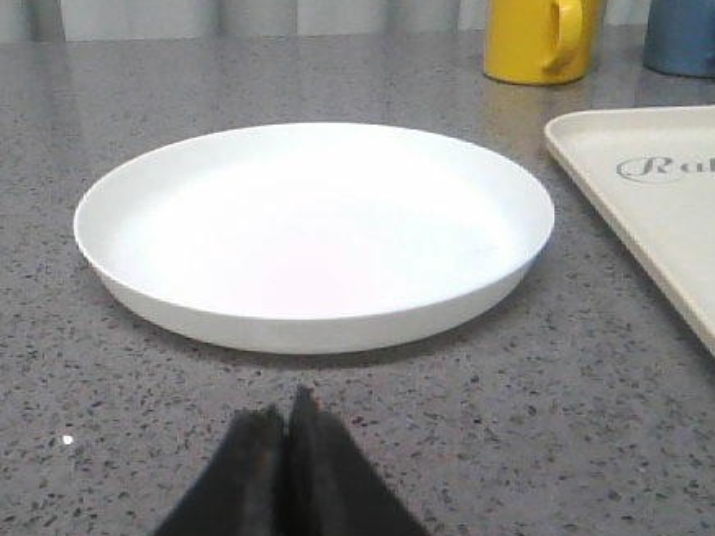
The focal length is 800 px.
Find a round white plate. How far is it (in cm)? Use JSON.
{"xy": [286, 236], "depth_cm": 33.7}
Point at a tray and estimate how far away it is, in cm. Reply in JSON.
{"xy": [702, 187], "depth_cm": 36.1}
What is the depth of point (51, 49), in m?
0.67
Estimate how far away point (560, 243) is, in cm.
32.7
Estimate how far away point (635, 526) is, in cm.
19.0
